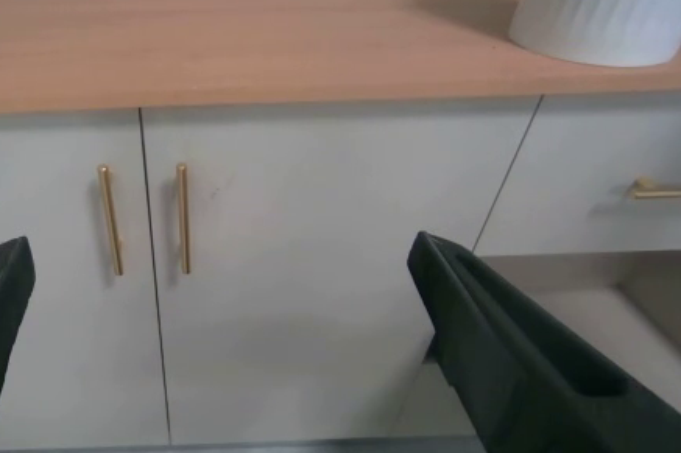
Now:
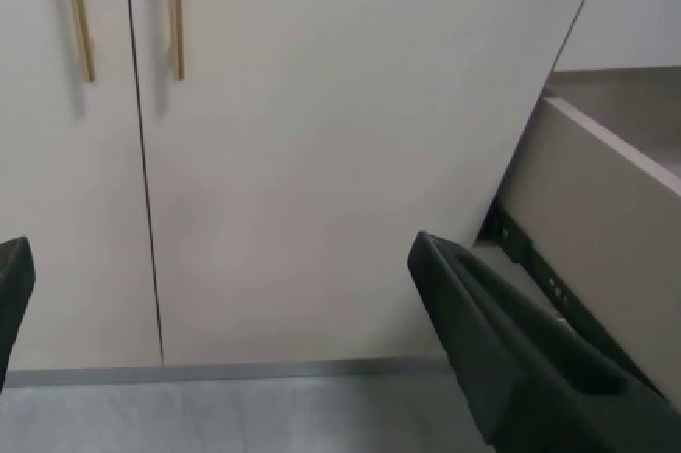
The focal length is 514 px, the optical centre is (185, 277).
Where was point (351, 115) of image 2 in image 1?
[320, 282]
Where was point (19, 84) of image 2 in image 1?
[63, 267]
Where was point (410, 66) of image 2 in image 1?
[365, 253]
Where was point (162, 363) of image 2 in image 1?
[169, 441]
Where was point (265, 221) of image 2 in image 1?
[254, 348]
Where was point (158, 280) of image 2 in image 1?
[167, 386]
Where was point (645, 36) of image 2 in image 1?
[543, 233]
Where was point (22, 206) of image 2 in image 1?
[60, 340]
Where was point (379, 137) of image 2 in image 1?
[343, 295]
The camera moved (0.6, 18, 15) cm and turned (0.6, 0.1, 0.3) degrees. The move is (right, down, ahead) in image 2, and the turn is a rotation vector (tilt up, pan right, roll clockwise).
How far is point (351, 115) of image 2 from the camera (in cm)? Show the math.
Match in image 1: (320, 282)
Lens distortion: small
Corrected for the turn = (320, 282) rotated by (-0.6, -0.1, -0.3) degrees = (319, 287)
Shift in y = 287 - 115 = 172 px
Pixels from centre = 287 - 277 = 10 px
Depth = (focal length * move down - pixels from centre * move ahead) / shift = (514 * 18 - 10 * 15) / 172 = (9252 - 150) / 172 = 9102 / 172 = 52.9 cm
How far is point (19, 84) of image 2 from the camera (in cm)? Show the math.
Match in image 1: (63, 267)
Lens distortion: small
Corrected for the turn = (63, 267) rotated by (-0.6, -0.1, -0.3) degrees = (62, 273)
Shift in y = 273 - 84 = 189 px
Pixels from centre = 273 - 277 = -4 px
Depth = (focal length * move down - pixels from centre * move ahead) / shift = (514 * 18 - (-4) * 15) / 189 = (9252 - (-60)) / 189 = 9312 / 189 = 49.3 cm
